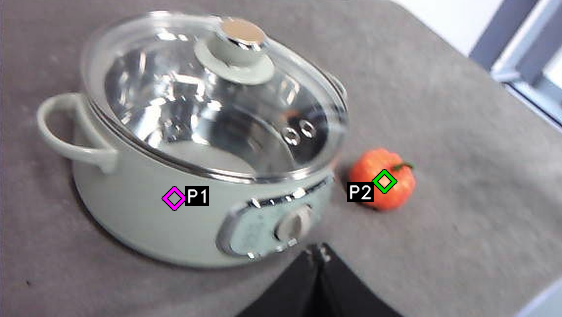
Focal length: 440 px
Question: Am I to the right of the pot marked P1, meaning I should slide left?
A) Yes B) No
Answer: A

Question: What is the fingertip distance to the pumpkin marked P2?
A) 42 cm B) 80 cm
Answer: A

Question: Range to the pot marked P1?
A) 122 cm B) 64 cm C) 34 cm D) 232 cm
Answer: C

